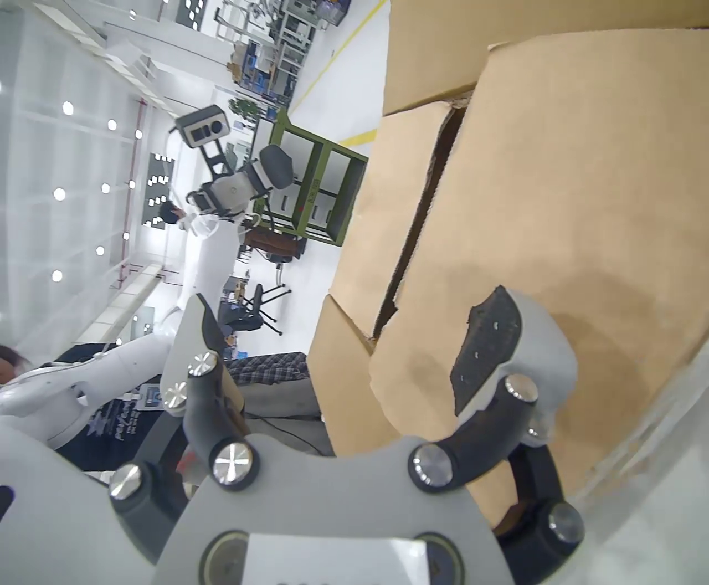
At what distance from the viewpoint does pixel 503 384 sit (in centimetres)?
6.9

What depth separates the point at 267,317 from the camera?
371.5 cm

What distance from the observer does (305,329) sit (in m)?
2.526

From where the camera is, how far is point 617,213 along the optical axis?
9.7 centimetres

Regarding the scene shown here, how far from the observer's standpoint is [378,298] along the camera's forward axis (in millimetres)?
266

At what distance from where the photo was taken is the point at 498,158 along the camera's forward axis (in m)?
0.149

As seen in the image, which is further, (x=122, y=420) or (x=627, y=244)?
(x=122, y=420)

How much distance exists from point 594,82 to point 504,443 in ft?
0.515

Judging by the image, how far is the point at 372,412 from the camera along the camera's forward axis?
0.238 m

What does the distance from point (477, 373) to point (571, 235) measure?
0.278 ft

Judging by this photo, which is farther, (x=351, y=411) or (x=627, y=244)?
(x=351, y=411)

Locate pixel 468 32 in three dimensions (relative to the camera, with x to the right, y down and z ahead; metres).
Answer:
(0.090, -0.180, 0.172)

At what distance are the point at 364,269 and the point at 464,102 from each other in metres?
0.178

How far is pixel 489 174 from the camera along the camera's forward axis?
15.3cm

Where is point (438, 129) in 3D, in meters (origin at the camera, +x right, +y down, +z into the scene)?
(0.080, -0.131, 0.215)

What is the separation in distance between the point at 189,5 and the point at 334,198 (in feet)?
17.995

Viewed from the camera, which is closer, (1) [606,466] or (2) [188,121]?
(1) [606,466]

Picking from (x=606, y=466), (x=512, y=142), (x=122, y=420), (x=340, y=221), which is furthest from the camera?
(x=340, y=221)

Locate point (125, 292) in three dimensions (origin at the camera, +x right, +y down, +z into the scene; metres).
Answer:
(-4.360, 0.125, 5.240)

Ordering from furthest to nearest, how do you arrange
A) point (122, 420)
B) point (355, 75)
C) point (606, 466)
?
point (355, 75), point (122, 420), point (606, 466)

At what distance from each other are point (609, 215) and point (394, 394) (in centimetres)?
17.5

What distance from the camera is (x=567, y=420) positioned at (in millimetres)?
107

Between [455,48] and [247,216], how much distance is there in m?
0.389
